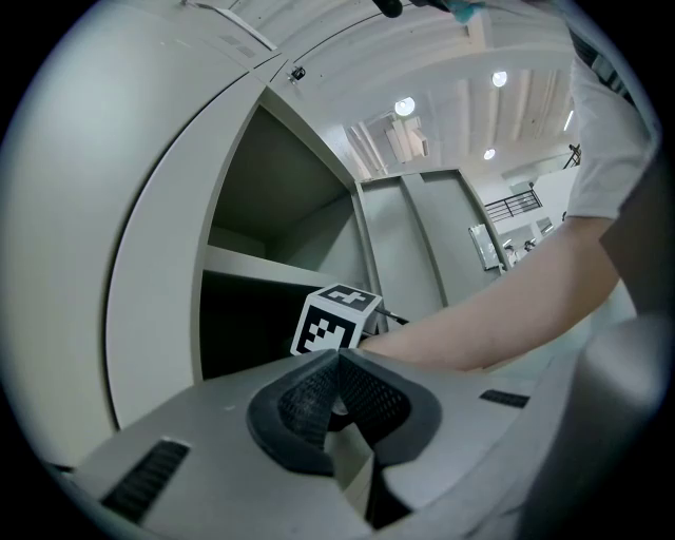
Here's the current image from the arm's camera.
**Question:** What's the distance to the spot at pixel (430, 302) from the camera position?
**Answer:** 9.5 inches

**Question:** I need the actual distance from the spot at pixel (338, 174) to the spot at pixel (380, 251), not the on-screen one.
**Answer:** 7.0 inches

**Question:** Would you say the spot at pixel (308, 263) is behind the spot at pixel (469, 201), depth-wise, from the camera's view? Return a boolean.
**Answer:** true

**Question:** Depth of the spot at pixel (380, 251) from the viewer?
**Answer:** 11.5 inches

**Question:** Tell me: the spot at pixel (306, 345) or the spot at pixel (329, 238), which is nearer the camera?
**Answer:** the spot at pixel (306, 345)

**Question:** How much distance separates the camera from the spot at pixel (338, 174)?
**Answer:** 11.6 inches

